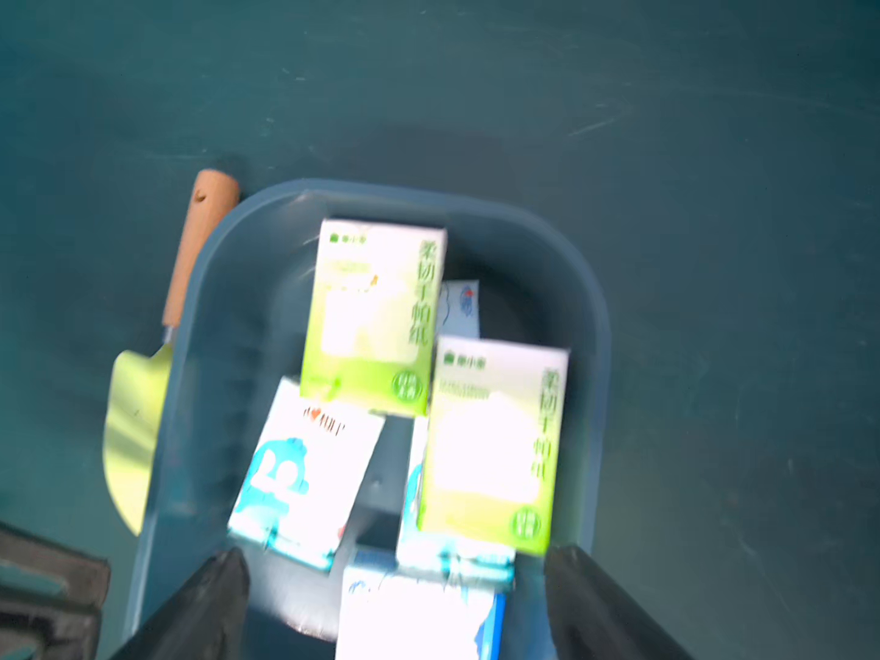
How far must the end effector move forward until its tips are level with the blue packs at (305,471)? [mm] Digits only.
86

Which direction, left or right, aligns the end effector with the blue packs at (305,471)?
left

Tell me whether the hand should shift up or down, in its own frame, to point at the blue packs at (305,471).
down

